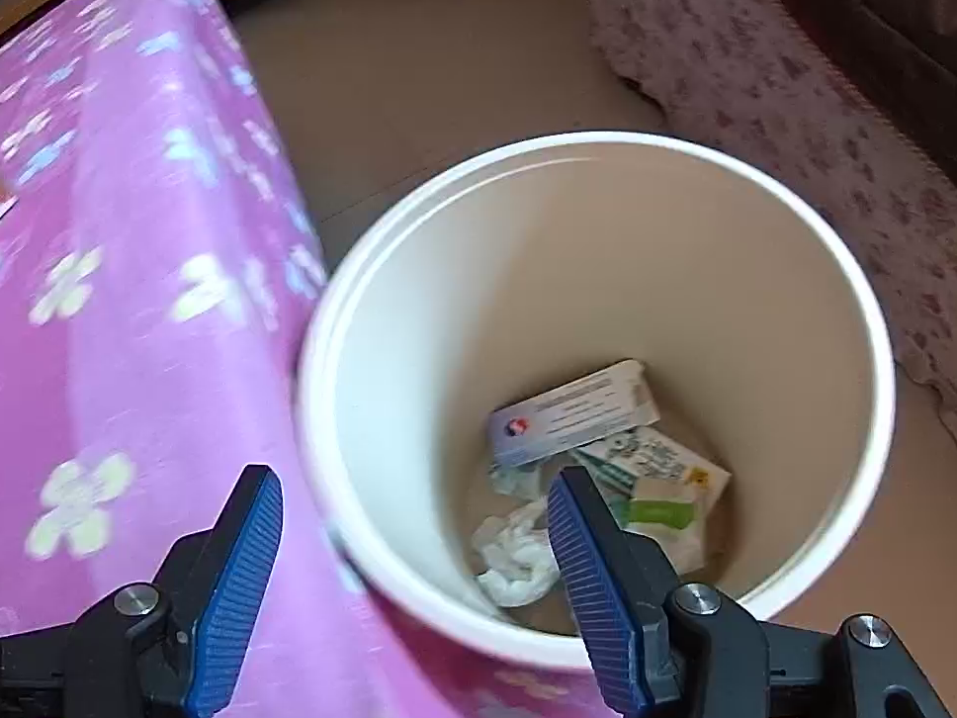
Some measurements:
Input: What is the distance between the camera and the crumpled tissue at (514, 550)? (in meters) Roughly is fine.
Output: 0.41 m
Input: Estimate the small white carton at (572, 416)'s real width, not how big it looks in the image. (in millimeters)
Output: 48 mm
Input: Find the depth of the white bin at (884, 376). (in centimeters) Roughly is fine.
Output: 19 cm
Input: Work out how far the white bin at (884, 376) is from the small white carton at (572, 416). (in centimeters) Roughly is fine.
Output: 26 cm
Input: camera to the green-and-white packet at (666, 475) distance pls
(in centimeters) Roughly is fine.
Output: 41 cm
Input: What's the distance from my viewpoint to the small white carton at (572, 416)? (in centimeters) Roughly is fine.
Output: 44 cm
